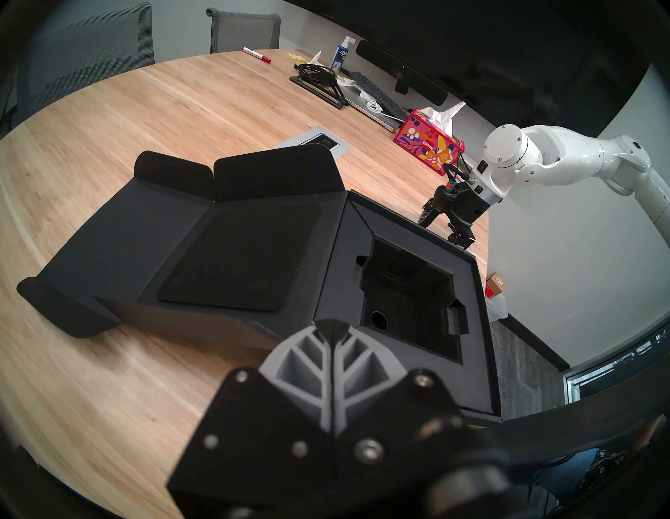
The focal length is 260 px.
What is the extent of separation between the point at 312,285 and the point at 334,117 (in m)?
0.774

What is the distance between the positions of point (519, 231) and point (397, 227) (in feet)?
4.560

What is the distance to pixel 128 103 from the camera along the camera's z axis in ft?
1.529

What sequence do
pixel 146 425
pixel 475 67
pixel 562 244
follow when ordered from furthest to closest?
pixel 562 244 > pixel 475 67 > pixel 146 425

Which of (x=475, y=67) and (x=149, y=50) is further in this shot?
(x=475, y=67)

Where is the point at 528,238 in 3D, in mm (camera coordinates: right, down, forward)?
(1105, -109, 1328)

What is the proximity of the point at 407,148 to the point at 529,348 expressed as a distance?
6.178 ft

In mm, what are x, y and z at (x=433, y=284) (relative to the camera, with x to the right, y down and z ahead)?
(137, 37, 342)

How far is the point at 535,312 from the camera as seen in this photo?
5.236 ft

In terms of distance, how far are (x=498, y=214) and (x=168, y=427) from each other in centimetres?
160.0

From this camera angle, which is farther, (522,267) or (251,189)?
(522,267)

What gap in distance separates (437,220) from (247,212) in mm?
548

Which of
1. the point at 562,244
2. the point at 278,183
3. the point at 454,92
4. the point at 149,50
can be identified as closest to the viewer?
the point at 278,183

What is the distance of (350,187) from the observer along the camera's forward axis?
1.994ft

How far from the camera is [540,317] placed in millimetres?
1602

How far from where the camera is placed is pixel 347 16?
3.159 ft

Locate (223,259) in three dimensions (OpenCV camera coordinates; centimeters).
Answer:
(-11.7, 0.2, 26.7)

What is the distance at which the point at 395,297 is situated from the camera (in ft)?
1.203

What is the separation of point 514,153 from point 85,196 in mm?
675

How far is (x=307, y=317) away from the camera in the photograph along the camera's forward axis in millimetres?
200

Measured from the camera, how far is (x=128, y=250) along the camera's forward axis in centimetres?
29.7

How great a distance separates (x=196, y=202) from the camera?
37.0 cm
